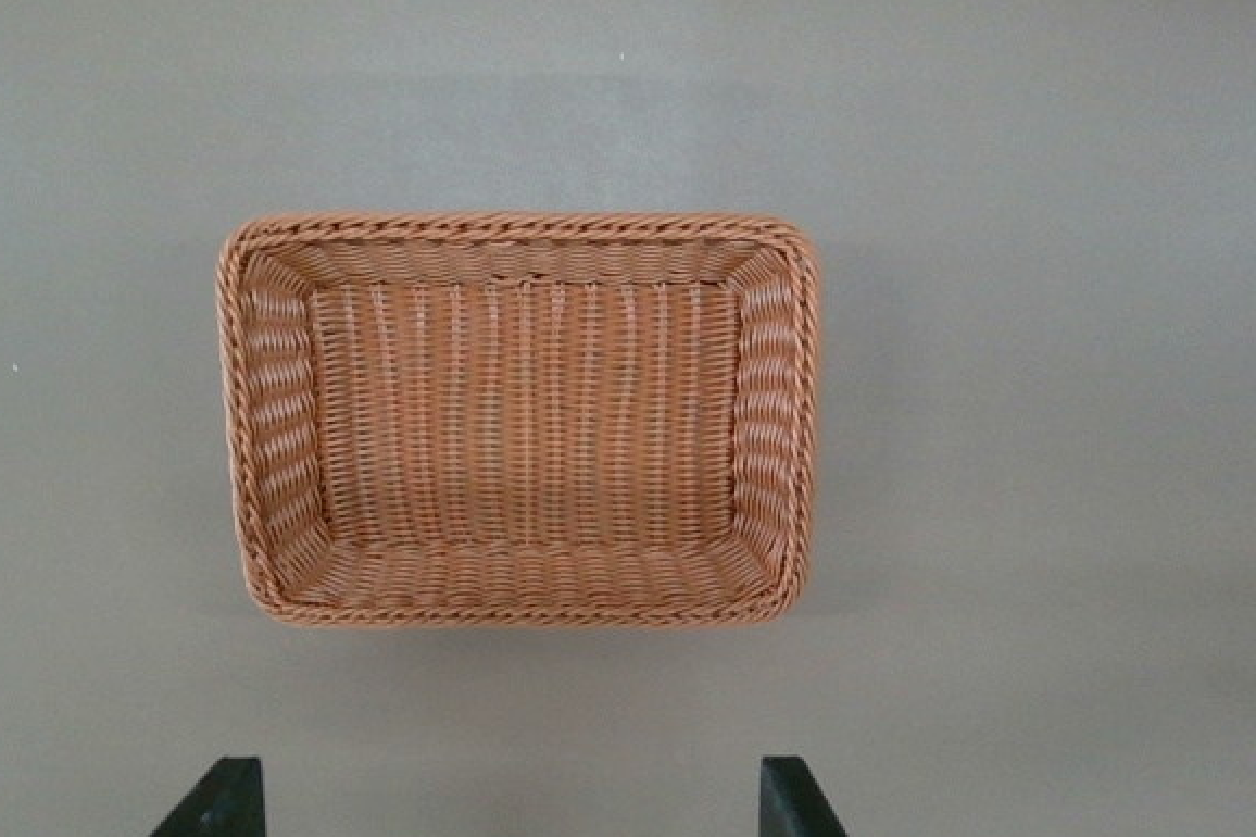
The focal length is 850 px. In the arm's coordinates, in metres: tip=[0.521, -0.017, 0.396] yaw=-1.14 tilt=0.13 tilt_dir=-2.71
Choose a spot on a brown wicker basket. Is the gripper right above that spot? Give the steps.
Brown wicker basket: at (505, 416)
Where the gripper would land: (550, 422)
Gap right in the picture: about -0.029 m
Gap up in the picture: about 0.004 m
Picture right, in the arm's axes = (cos(yaw), sin(yaw)) = (cos(-1.14), sin(-1.14)) = (0.418, -0.909)
Picture up, in the arm's axes = (-sin(yaw), cos(yaw)) = (0.909, 0.418)
Move = gap right * picture right + gap up * picture up = -0.029 * (0.418, -0.909) + 0.004 * (0.909, 0.418) = (-0.008, 0.028) m
Goal = tip + move = (0.521, -0.017) + (-0.008, 0.028) = (0.513, 0.011) m
Distance to move = sqrt((-0.008)^2 + 0.028^2) = 0.029 m
Lined up (within 0.02 m)? 0.029 >= 0.02, so no
